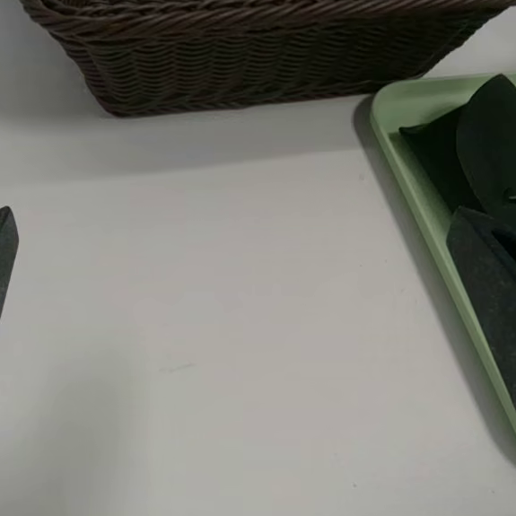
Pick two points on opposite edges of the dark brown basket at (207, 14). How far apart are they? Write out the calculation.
True size ≈ 25.1 cm
Edges: (33, 18), (488, 18)
Size in the image = 488 − 33 = 455 px
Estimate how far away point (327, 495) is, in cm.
25.6
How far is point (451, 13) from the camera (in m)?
0.317
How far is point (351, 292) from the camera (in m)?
0.313
